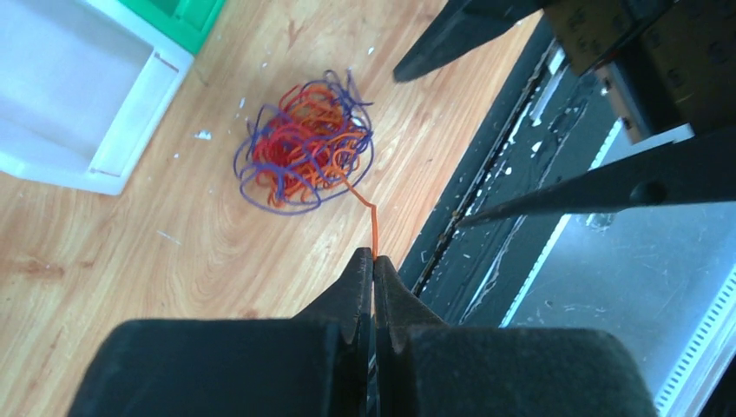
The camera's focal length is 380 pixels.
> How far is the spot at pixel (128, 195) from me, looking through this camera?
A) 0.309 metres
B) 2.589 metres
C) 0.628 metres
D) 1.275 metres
A
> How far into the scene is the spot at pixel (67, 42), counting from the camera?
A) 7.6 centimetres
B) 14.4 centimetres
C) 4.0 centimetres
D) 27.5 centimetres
D
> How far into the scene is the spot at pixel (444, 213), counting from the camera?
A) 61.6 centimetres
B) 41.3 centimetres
B
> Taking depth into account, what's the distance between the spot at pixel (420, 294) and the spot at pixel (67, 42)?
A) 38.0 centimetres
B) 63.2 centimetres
A
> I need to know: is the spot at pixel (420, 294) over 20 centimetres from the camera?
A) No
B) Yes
B
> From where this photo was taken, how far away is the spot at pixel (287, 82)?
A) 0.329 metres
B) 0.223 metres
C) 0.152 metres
A
